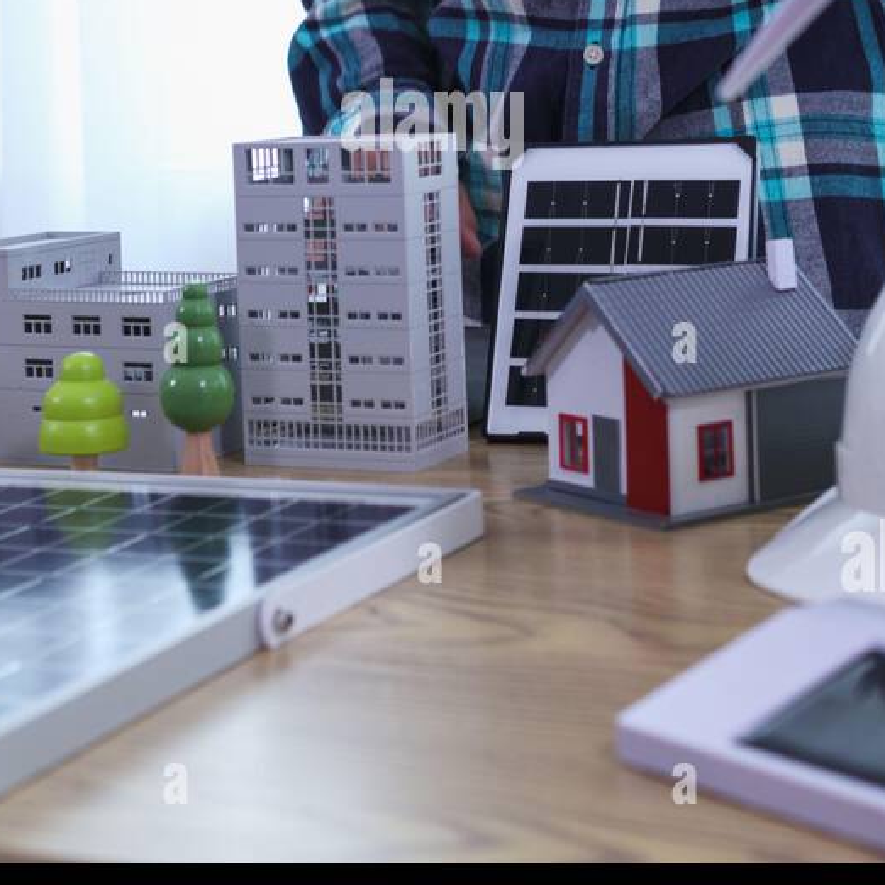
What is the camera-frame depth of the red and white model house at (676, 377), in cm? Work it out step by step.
Opposite edges: (531, 365), (852, 365)
Physical span parallel to the image plane ≈ 17.7 cm
Span in the image = 852 − 531 = 321 px
Focal length ≈ 1730 px
Depth = focal length × physical span ÷ span in the image = 1730 × 17.7 ÷ 321 = 95.4 cm
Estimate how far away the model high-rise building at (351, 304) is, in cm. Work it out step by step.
Opposite edges: (355, 137), (355, 472)
Physical span parallel to the image plane ≈ 20.9 cm
Span in the image = 472 − 137 = 335 px
Depth = focal length × physical span ÷ span in the image = 1730 × 20.9 ÷ 335 = 107.9 cm
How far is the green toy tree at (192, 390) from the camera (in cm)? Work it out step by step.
Opposite edges: (198, 282), (198, 475)
Physical span parallel to the image plane ≈ 11.6 cm
Span in the image = 475 − 282 = 193 px
Depth = focal length × physical span ÷ span in the image = 1730 × 11.6 ÷ 193 = 104.0 cm
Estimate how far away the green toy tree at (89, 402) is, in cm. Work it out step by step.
Opposite edges: (83, 351), (83, 467)
Physical span parallel to the image plane ≈ 7.0 cm
Span in the image = 467 − 351 = 116 px
Depth = focal length × physical span ÷ span in the image = 1730 × 7.0 ÷ 116 = 104.4 cm
